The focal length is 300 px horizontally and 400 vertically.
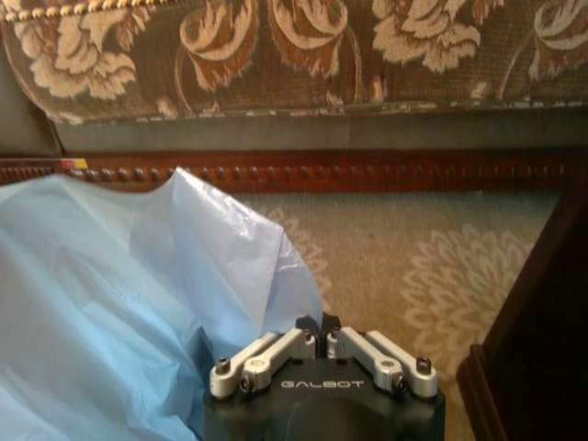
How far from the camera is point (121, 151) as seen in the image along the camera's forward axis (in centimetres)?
69.1

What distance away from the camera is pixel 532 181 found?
0.723 meters

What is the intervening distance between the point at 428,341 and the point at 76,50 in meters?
0.748

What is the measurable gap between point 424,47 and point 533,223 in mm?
531

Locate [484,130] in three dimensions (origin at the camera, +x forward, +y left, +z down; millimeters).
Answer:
(673, -425, -161)

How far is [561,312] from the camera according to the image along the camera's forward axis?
350mm

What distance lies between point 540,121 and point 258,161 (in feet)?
2.089

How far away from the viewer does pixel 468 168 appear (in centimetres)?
70.7

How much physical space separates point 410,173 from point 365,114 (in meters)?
0.205

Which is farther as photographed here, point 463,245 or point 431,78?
point 463,245

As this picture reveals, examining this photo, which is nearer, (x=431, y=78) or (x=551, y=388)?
(x=551, y=388)

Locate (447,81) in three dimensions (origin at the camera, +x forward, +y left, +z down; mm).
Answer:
(529, -268, -193)

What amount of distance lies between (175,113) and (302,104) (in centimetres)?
23.9

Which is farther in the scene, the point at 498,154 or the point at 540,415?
the point at 498,154

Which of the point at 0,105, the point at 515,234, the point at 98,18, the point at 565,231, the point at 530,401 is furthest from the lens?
the point at 515,234

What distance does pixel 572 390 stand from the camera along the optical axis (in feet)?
1.102

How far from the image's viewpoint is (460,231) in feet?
2.454

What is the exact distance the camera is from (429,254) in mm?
707

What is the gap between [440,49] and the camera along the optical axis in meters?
0.510

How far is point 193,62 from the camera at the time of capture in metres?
0.518

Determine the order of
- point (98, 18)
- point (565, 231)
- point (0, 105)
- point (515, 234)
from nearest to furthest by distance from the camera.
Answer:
point (565, 231) → point (98, 18) → point (0, 105) → point (515, 234)

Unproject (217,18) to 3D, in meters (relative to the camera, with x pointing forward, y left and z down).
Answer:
(0.494, 0.133, -0.258)

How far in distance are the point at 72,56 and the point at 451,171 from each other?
31.16 inches
